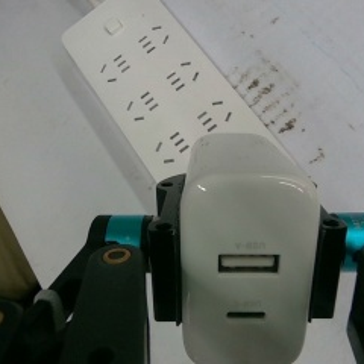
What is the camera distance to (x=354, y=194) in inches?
9.26

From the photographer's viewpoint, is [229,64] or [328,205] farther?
[229,64]

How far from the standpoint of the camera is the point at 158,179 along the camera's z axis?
241 millimetres

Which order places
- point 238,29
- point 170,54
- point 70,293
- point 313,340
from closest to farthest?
point 70,293 → point 313,340 → point 170,54 → point 238,29

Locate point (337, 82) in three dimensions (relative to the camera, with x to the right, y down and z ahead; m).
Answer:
(0.123, -0.079, 0.253)

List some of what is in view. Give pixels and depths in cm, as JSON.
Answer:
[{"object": "charger", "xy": [249, 250], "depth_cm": 7.4}]

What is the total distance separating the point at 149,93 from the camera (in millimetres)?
256

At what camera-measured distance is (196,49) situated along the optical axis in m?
0.254

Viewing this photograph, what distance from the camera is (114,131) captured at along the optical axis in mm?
289

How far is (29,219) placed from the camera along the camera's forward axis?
29.2cm

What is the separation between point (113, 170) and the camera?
11.13 inches

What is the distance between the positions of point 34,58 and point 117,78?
0.115 m

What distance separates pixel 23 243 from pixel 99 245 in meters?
0.238

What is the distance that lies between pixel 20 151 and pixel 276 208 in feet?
0.958

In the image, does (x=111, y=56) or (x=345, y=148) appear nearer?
(x=345, y=148)

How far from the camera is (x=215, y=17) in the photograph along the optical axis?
0.288 metres

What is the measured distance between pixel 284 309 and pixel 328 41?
25.2cm

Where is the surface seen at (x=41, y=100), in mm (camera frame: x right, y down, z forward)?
(-130, -76, 312)
